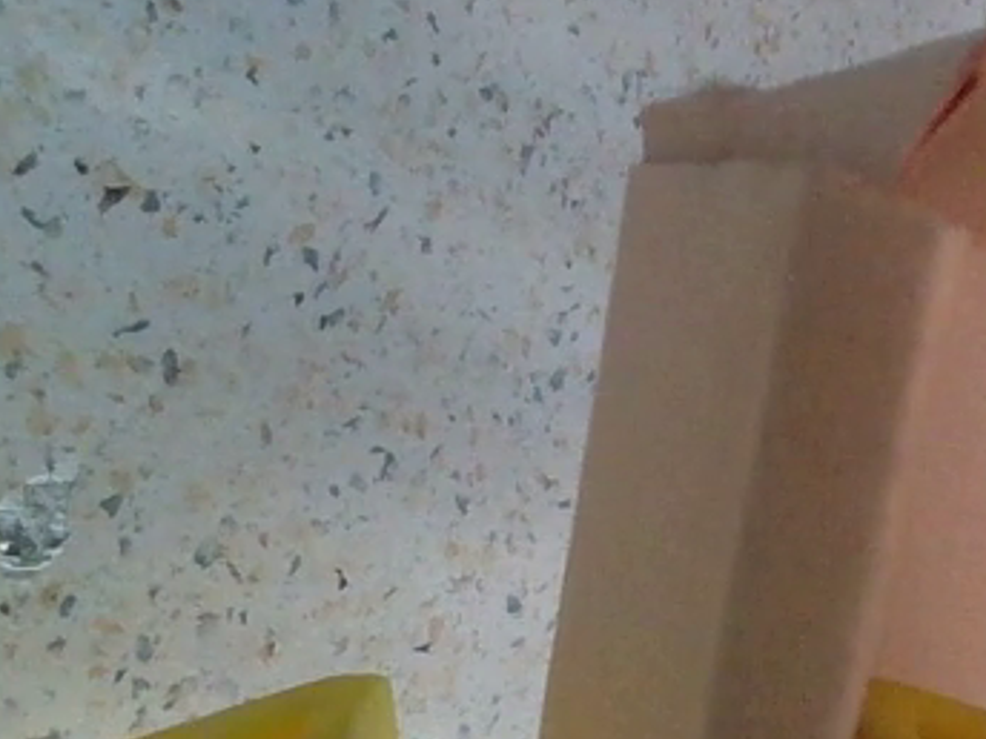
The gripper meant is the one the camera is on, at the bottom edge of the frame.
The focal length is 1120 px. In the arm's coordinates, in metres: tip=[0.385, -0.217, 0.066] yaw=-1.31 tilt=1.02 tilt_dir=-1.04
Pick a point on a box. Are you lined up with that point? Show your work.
Box: pixel (726, 585)
Where the gripper would land, going straight down: (194, 573)
Error right in the image: about -0.016 m, ignoring height (the point only appears right of the landing spot because of the viewpoint)
Error up in the image: about 0.026 m
Image right, in the arm's axes = (cos(yaw), sin(yaw)) = (cos(-1.31), sin(-1.31)) = (0.258, -0.966)
Image up, in the arm's axes = (-sin(yaw), cos(yaw)) = (0.966, 0.258)
Move = error right * image right + error up * image up = -0.016 * (0.258, -0.966) + 0.026 * (0.966, 0.258) = (0.021, 0.022) m
New position = tip + move = (0.385, -0.217) + (0.021, 0.022) = (0.406, -0.195) m
Distance to move = sqrt(0.021^2 + 0.022^2) = 0.030 m
Lined up (within 0.02 m)? 0.030 >= 0.02, so no
